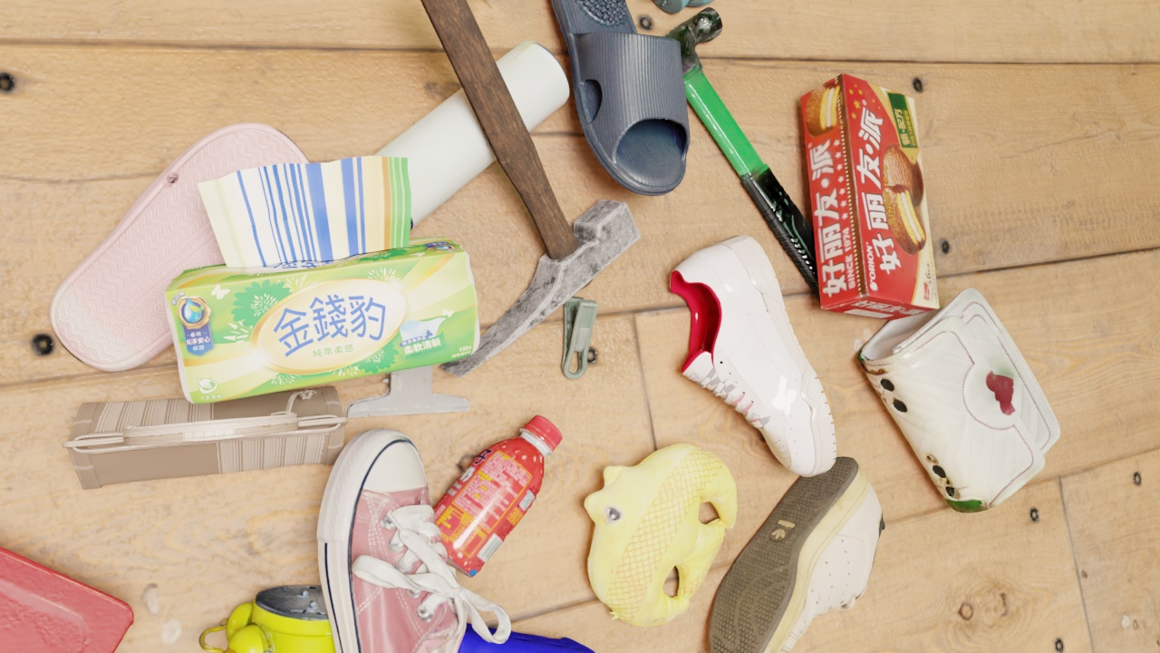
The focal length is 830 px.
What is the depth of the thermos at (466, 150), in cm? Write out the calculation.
Edges: (409, 186), (561, 64)
True size parallel to the image plane ≈ 16.4 cm
Size in pixels = √((561 − 409)² + (186 − 64)²) = 195 px
Depth = focal length × true size ÷ size in pixels = 830 × 16.4 ÷ 195 = 69.8 cm
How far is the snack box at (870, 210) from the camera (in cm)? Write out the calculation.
Edges: (854, 76), (881, 318)
True size parallel to the image plane ≈ 24.8 cm
Size in pixels = √((881 − 854)² + (318 − 76)²) = 244 px
Depth = focal length × true size ÷ size in pixels = 830 × 24.8 ÷ 244 = 84.4 cm
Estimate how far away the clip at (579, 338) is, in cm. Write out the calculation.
Edges: (581, 297), (577, 379)
True size parallel to the image plane ≈ 7.3 cm
Size in pixels = √((581 − 577)² + (379 − 297)²) = 82 px
Depth = focal length × true size ÷ size in pixels = 830 × 7.3 ÷ 82 = 73.9 cm
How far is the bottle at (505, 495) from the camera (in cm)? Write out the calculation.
Edges: (552, 423), (447, 554)
True size parallel to the image plane ≈ 13.8 cm
Size in pixels = √((552 − 447)² + (554 − 423)²) = 168 px
Depth = focal length × true size ÷ size in pixels = 830 × 13.8 ÷ 168 = 68.2 cm
